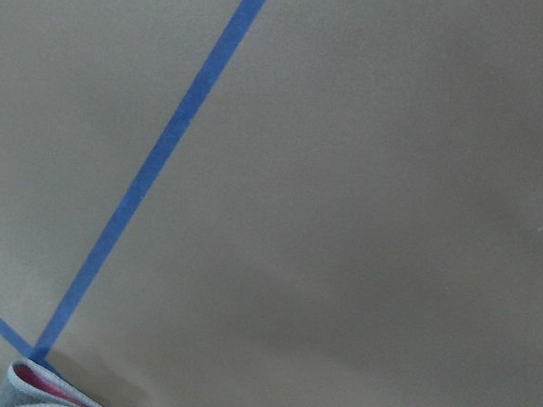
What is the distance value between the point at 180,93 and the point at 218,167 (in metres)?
0.042

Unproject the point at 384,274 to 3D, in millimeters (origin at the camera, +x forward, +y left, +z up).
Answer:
(208, -54, -34)

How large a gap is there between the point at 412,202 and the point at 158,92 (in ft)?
0.454

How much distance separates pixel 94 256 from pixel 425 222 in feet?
0.599

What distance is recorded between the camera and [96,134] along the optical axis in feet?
0.783

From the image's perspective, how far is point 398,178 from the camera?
200 millimetres

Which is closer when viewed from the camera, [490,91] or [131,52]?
[490,91]

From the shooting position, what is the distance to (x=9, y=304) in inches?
10.79

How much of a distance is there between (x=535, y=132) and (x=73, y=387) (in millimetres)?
290

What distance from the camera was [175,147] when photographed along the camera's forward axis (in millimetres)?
227

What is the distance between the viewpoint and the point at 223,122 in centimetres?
21.8

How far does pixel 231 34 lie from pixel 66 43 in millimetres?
96

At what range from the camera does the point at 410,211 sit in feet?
0.658

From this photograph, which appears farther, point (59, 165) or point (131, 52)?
point (59, 165)

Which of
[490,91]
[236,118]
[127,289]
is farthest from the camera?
[127,289]

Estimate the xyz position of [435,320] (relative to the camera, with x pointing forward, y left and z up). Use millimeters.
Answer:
(205, -78, -56)

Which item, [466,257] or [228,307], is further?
[228,307]

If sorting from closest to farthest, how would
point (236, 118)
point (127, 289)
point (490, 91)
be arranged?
1. point (490, 91)
2. point (236, 118)
3. point (127, 289)

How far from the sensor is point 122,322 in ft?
0.829

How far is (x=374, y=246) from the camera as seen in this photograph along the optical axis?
208mm

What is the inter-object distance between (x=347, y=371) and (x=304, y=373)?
0.023 metres

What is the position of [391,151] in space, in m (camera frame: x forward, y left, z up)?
(0.199, -0.055, 0.024)

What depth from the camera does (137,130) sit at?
23.2 cm
